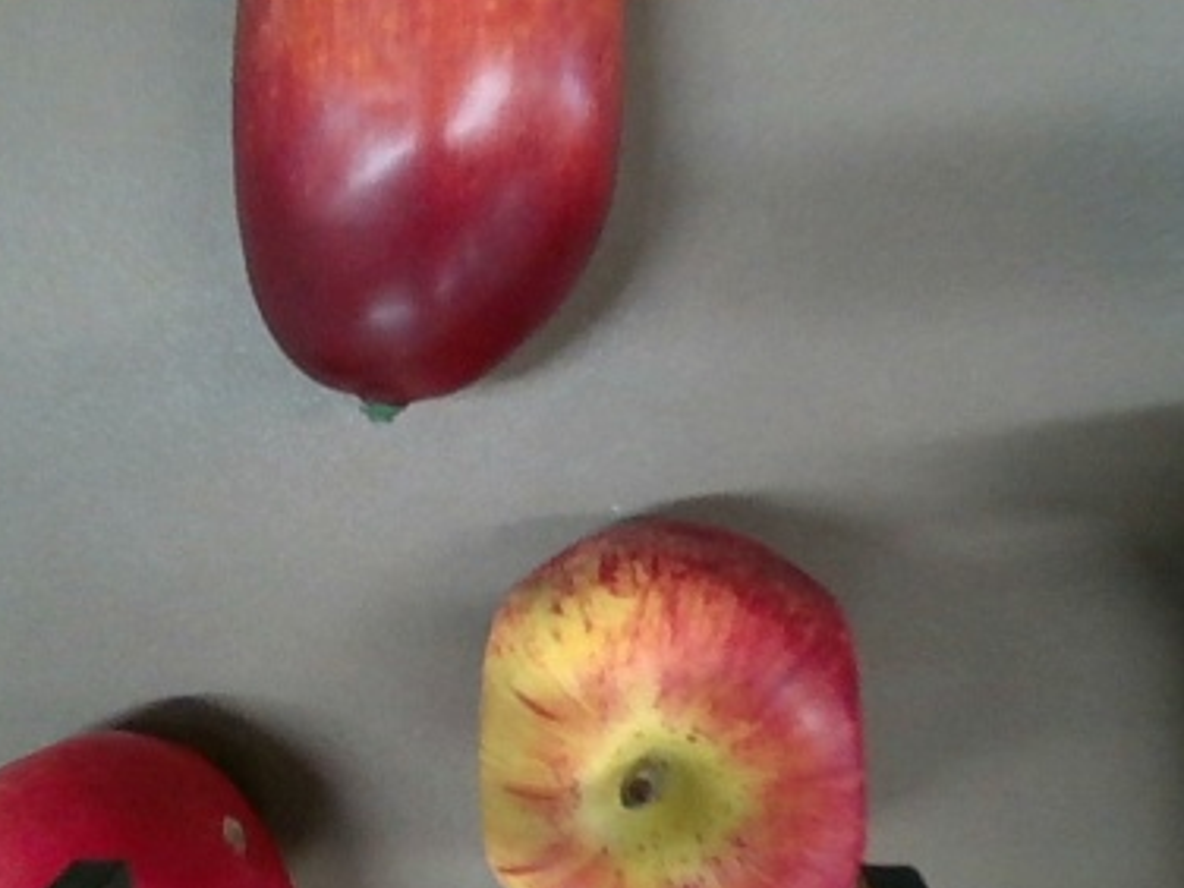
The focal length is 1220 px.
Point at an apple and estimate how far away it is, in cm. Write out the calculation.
Position in the image: (669, 763)
Opposite edges: (483, 744), (861, 744)
Apparent size = 861 - 483 = 378 px
Real size ~ 5.8 cm
Distance = focal length * real size / apparent size = 1220 * 5.8 / 378 = 18.7 cm
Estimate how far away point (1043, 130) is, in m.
0.222
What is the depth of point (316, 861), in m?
0.267
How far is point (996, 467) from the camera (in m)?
0.233
